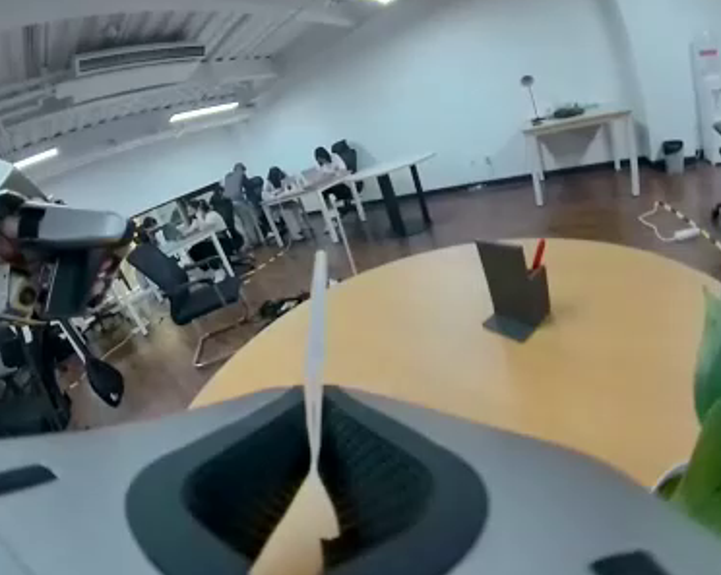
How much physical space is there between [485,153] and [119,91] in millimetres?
4655

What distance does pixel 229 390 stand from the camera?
560mm

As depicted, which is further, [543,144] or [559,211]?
[543,144]

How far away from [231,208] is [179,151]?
2257 millimetres

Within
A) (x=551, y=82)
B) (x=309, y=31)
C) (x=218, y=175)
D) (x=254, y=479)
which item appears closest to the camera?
(x=254, y=479)

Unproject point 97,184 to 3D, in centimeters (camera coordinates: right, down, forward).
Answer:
(-441.8, -160.4, 352.5)

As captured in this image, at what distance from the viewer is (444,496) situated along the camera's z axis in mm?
81

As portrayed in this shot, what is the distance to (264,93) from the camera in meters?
4.47

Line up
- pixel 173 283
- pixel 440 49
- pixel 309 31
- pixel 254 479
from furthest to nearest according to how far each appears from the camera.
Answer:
pixel 309 31 → pixel 440 49 → pixel 173 283 → pixel 254 479

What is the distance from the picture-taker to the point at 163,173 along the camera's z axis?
4354 mm

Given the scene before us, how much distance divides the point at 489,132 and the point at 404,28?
1744 millimetres

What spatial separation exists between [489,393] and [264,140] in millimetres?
6040

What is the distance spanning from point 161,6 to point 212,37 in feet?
5.28

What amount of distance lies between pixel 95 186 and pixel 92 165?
0.38m

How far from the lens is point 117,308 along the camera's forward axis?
3.83 meters

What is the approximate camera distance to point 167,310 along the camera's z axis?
11.600ft

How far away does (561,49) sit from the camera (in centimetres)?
227.3

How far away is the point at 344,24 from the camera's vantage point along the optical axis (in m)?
2.92

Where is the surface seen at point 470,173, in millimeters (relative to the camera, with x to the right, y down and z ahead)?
(1507, -1480, 3669)

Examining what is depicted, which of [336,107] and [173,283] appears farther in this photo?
[336,107]

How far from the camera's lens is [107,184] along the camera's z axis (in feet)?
11.99

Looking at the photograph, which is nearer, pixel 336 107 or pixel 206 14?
pixel 206 14

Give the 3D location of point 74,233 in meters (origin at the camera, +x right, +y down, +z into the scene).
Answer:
(-0.236, -0.036, 0.171)
